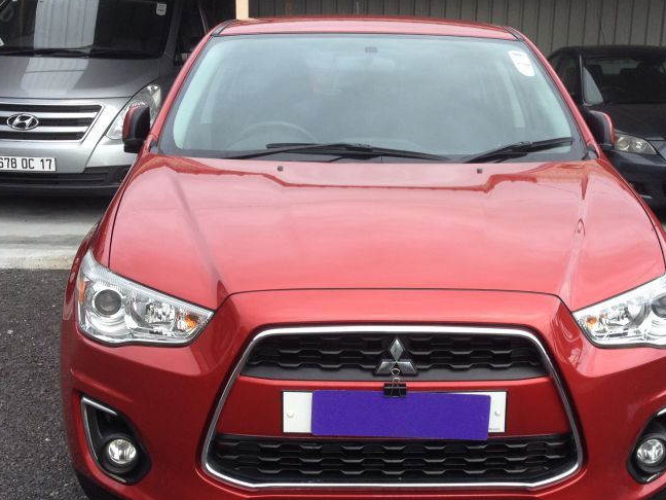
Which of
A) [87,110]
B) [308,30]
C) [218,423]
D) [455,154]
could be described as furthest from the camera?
[87,110]

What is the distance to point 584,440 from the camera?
2.13 meters

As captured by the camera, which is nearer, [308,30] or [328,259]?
[328,259]

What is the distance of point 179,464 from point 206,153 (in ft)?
4.13

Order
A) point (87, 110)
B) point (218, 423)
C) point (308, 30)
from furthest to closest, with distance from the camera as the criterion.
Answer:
point (87, 110)
point (308, 30)
point (218, 423)

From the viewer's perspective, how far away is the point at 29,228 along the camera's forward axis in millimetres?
6837

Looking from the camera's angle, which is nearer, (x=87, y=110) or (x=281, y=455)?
(x=281, y=455)

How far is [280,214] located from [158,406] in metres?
0.65

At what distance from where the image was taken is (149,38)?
7593mm

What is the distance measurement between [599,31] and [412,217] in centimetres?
1266

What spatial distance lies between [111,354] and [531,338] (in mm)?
1022

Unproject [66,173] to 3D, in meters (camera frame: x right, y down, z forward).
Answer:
(-1.91, -0.55, 6.64)

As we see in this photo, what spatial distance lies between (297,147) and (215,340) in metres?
1.13

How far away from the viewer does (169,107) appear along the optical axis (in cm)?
341

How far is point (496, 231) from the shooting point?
2448 millimetres

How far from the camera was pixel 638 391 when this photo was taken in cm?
218

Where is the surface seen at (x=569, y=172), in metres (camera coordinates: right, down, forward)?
(0.78, -0.25, 2.96)

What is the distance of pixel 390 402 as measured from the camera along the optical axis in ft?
6.85

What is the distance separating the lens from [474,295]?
7.05 feet

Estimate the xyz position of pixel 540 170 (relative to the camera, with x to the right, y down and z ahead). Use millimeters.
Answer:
(680, -262, 2964)

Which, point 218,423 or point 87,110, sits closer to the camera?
point 218,423

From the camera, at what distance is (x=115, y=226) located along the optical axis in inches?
103

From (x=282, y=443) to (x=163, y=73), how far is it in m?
5.58
